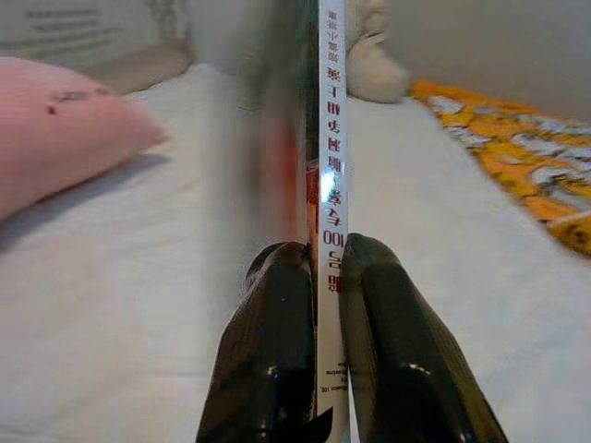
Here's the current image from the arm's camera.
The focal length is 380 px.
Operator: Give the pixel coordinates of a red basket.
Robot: I don't see a red basket.
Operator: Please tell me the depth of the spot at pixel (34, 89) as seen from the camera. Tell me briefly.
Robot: 14.8 inches from the camera.
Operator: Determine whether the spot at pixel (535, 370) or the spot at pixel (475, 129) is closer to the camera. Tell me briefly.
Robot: The spot at pixel (535, 370), by the look of it.
